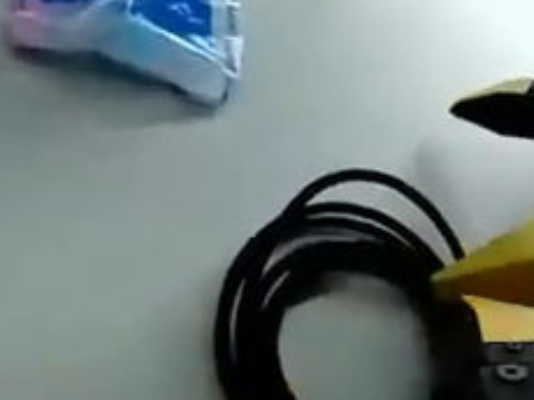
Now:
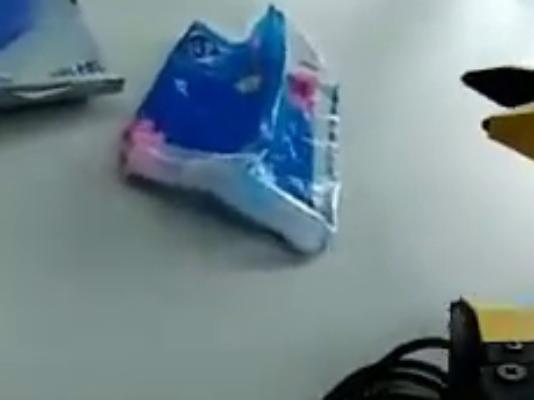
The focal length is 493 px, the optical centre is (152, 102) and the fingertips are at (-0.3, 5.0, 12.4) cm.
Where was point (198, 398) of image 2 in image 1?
[104, 255]
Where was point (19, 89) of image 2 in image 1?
out of view
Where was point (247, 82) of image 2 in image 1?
out of view
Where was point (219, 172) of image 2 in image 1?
[102, 28]
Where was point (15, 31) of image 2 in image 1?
out of view
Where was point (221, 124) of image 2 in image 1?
out of view
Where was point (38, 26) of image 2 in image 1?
out of view
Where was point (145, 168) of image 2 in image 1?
[30, 37]
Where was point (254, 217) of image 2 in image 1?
[147, 70]
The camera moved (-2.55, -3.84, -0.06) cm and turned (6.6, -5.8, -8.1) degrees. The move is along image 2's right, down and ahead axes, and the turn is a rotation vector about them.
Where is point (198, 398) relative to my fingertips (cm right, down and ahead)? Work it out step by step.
In image 1: (104, 255)
Lens distortion: too large to triangulate
Estimated depth ≈ 15.4 cm
Right of the camera ≈ 1.7 cm
Down from the camera ≈ 10.6 cm
From the fingertips = (right, down, depth) - fingertips = (1.7, 10.6, 15.4) - (-0.3, 5.0, 12.4) = (2.0, 5.6, 3.0) cm
Is that point where the fingertips would close? no
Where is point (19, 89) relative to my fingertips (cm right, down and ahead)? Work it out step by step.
In image 1: out of view, so can't triangulate
Estimated depth ≈ 22.0 cm
Right of the camera ≈ -6.1 cm
Down from the camera ≈ -0.6 cm
From the fingertips = (right, down, depth) - fingertips = (-6.1, -0.6, 22.0) - (-0.3, 5.0, 12.4) = (-5.8, -5.6, 9.6) cm
Is that point where the fingertips would close? no
